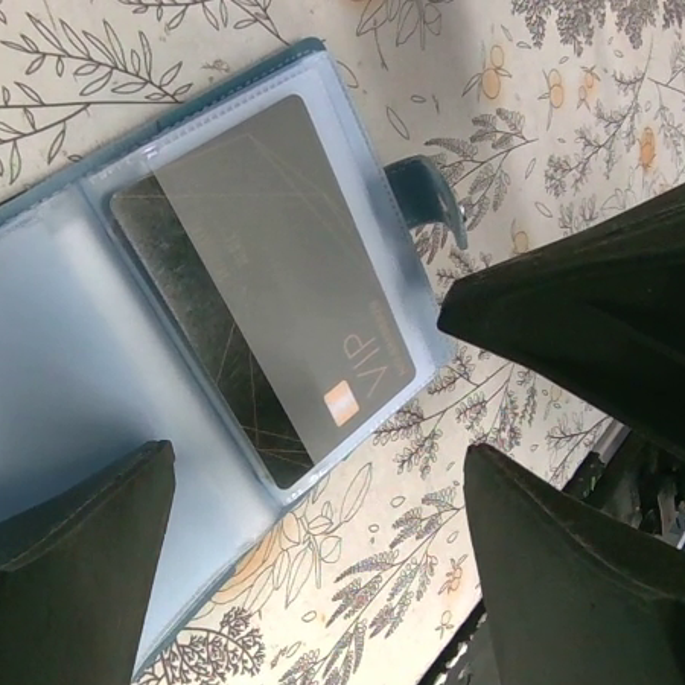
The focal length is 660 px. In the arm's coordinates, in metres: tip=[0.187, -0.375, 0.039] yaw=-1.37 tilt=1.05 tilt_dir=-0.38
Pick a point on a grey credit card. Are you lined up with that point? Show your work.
Grey credit card: pixel (238, 227)
Where the gripper would land, going straight down: (260, 442)
Offset right in the image ~ -0.011 m
Offset up in the image ~ 0.052 m
Image right, in the arm's axes = (cos(yaw), sin(yaw)) = (cos(-1.37), sin(-1.37)) = (0.199, -0.980)
Image up, in the arm's axes = (-sin(yaw), cos(yaw)) = (0.980, 0.199)
Move = offset right * image right + offset up * image up = -0.011 * (0.199, -0.980) + 0.052 * (0.980, 0.199) = (0.049, 0.021) m
Goal = tip + move = (0.187, -0.375) + (0.049, 0.021) = (0.236, -0.354) m
Length of the move = sqrt(0.049**2 + 0.021**2) = 0.053 m
Lined up (within 0.02 m)? 0.053 >= 0.02, so no
